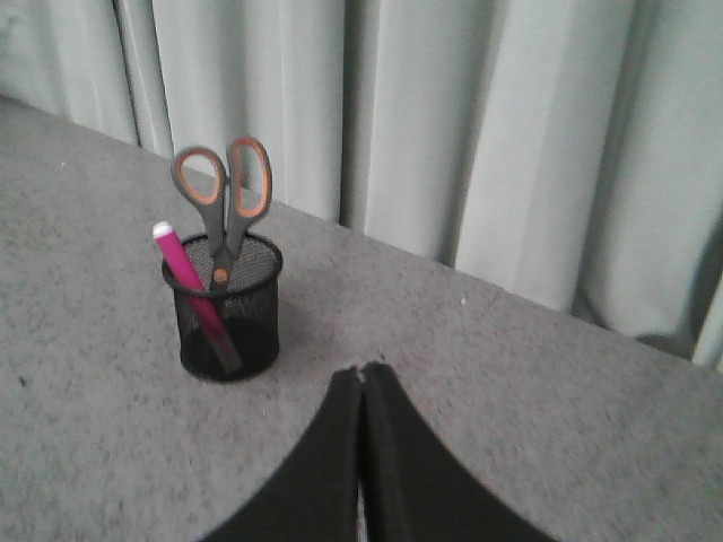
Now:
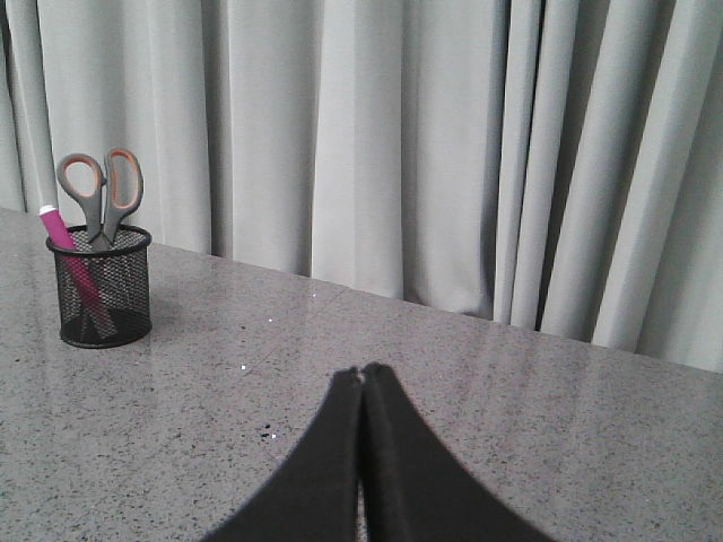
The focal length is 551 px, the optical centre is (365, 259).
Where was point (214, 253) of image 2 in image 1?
[342, 221]
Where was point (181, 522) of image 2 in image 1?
out of view
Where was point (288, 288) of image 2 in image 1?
[431, 288]
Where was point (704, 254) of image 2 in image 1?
out of view
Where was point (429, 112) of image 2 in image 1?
[659, 80]
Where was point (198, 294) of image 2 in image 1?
[328, 292]
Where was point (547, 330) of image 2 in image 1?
out of view
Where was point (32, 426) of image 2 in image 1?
[153, 519]
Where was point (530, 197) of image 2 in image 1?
out of view
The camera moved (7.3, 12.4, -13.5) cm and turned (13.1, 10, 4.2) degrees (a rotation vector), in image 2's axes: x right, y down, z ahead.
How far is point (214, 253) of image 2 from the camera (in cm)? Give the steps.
Match in image 1: (342, 221)
Lens distortion: small
Corrected for the turn = (342, 221) rotated by (-13.1, -10, -4.2) degrees = (245, 354)
Disparity in y = 354 - 253 = 101 px
Pixels from centre = 354 - 259 = 95 px
Depth = (focal length · move down - pixels from centre · move ahead) / disparity = (551 · 12.4 - 95 · (-13.5)) / 101 = (6832.4 - (-1282.5)) / 101 = 8114.9 / 101 = 80.3 cm
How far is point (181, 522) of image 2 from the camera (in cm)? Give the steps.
Match in image 1: out of view, so can't triangulate
Depth ≈ 34.2 cm
